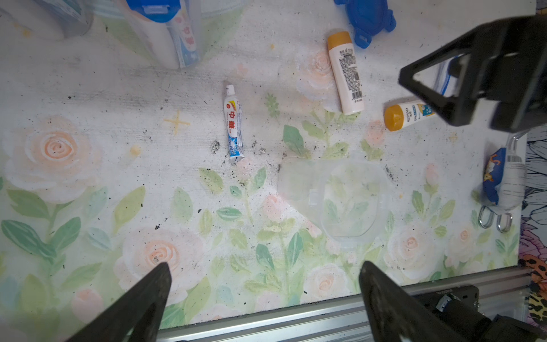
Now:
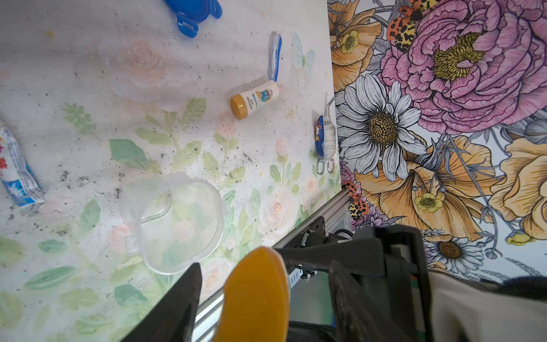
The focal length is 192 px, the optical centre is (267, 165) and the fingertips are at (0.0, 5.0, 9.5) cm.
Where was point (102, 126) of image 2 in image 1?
[282, 114]
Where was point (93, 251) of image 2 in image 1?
[254, 206]
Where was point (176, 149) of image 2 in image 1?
[326, 145]
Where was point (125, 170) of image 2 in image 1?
[288, 151]
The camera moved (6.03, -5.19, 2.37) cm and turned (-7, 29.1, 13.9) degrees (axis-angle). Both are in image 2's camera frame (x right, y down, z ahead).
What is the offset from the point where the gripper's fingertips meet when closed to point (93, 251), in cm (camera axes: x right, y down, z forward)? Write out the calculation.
Match in image 1: (254, 206)
Lens distortion: small
With the camera's turn undone = (254, 206) rotated by (7, -29.1, -13.9) degrees = (155, 202)
Shift in x = 155 − 93 = 62 px
Pixels from centre = 155 − 267 = -112 px
Depth = (focal length × move right − pixels from centre × move ahead) ÷ shift = (192 × 6.03 − (-112) × 2.37) ÷ 62 = (1157.76 − (-265.44)) ÷ 62 = 1423.2 ÷ 62 = 23.0 cm
Right of the camera ≈ -20.9 cm
Down from the camera ≈ 9.6 cm
From the fingertips = (right, down, depth) − fingertips = (-20.9, 9.6, 23.0) − (0.0, 5.0, 9.5) = (-20.9, 4.6, 13.5) cm
Between the fingers? no
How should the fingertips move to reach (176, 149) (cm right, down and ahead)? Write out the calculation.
Match in image 1: (326, 145)
Lens distortion: small
With the camera's turn undone = (326, 145) rotated by (7, -29.1, -13.9) degrees = (218, 119)
Shift in x = 218 − 176 = 42 px
Pixels from centre = 218 − 267 = -49 px
Depth = (focal length × move right − pixels from centre × move ahead) ÷ shift = (192 × 6.03 − (-49) × 2.37) ÷ 42 = (1157.76 − (-116.13)) ÷ 42 = 1273.89 ÷ 42 = 30.3 cm
Right of the camera = (x − centre x) × depth ÷ focal length = (176 − 267) × 30.3 ÷ 192 = -14.4 cm
Down from the camera = (y − centre y) × depth ÷ focal length = (149 − 165) × 30.3 ÷ 192 = -2.5 cm
From the fingertips = (right, down, depth) − fingertips = (-14.4, -2.5, 30.3) − (0.0, 5.0, 9.5) = (-14.4, -7.5, 20.8) cm
Between the fingers? no
